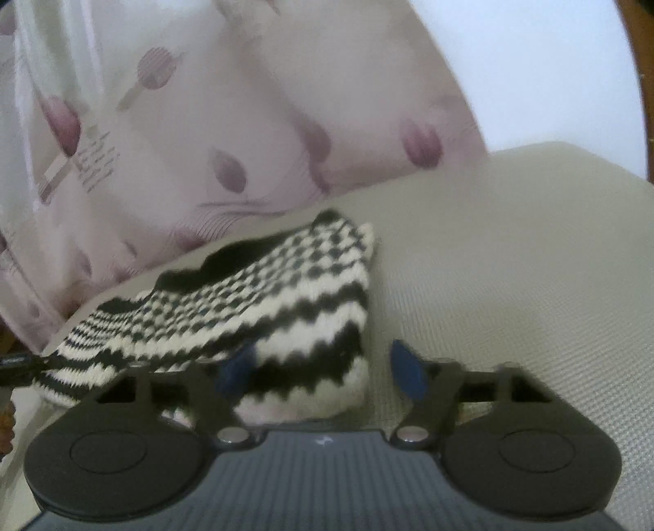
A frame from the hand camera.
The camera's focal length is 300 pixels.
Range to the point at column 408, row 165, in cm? About 43.4 cm.
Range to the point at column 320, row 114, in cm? About 38.9 cm.
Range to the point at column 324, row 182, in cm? About 46.9 cm.
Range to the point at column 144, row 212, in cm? About 51.0 cm.
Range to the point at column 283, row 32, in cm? About 31.5 cm.
